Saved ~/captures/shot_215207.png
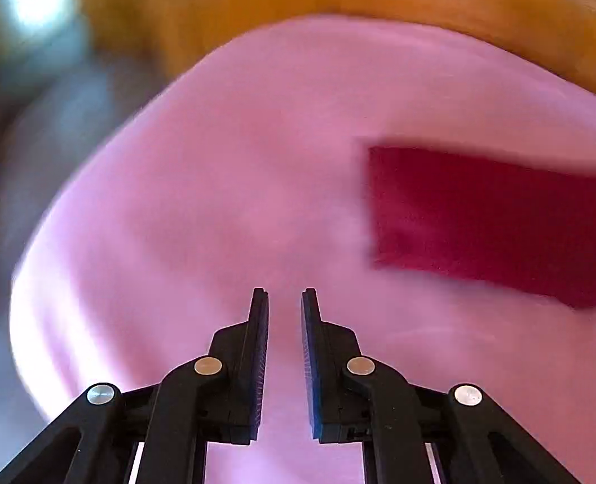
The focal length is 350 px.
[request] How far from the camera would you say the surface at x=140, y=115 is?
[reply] Around 26.7 centimeters.
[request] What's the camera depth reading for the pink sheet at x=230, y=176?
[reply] Around 23.3 centimeters.
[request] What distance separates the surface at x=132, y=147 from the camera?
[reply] Around 24.3 centimeters.
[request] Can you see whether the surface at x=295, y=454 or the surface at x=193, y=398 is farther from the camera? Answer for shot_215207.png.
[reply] The surface at x=295, y=454.
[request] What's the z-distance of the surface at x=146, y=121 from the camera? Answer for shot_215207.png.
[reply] Around 25.9 centimeters.
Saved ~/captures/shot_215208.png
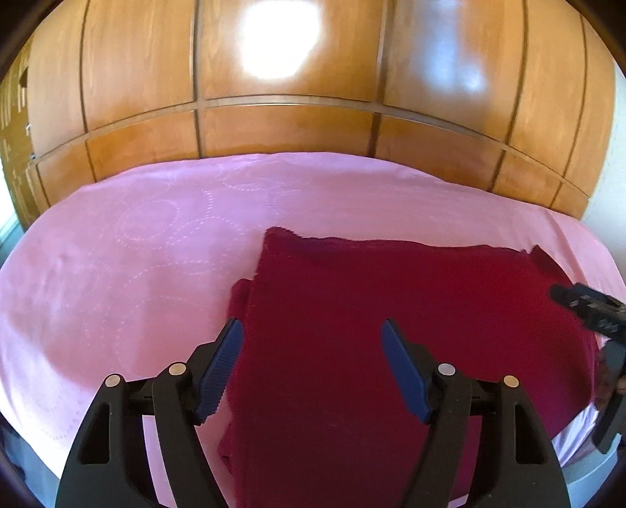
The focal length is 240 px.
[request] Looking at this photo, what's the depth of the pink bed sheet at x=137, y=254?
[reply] Around 22.6 centimeters.
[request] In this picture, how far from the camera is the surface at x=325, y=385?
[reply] Around 13.1 centimeters.
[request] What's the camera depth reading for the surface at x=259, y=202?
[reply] Around 31.2 centimeters.
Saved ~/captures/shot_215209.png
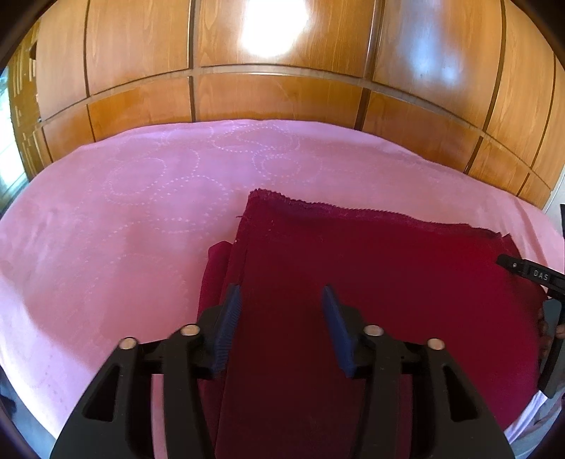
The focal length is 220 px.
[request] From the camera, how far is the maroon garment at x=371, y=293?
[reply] Around 14.1 centimeters.
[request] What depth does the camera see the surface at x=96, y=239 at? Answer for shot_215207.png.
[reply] Around 20.1 centimeters.
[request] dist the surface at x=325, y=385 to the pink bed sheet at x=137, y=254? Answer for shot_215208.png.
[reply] Around 24.6 centimeters.
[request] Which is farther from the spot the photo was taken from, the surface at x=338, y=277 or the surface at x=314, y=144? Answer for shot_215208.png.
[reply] The surface at x=314, y=144.
